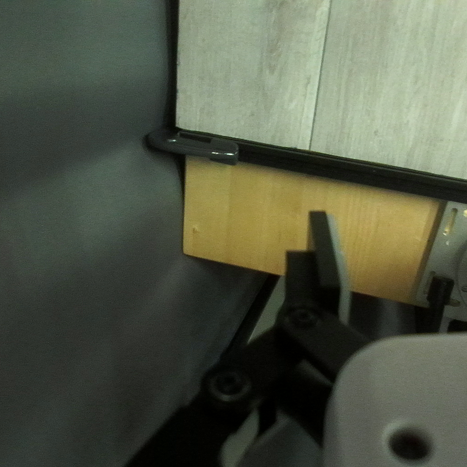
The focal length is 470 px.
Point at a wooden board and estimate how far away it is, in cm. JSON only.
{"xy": [249, 201], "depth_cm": 54.8}
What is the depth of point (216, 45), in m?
0.490
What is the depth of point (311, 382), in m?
0.102
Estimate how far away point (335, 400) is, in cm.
7.5
